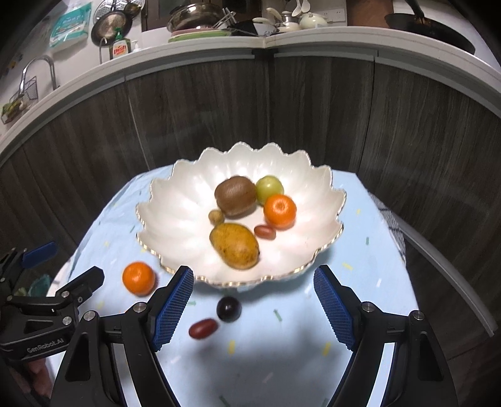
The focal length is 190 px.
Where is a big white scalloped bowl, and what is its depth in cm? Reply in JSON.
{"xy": [174, 219], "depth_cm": 28.7}
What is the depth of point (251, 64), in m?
0.479
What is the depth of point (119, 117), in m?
0.384
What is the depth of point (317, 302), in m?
0.197
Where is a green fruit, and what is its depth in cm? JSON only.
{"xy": [268, 185], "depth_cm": 29.0}
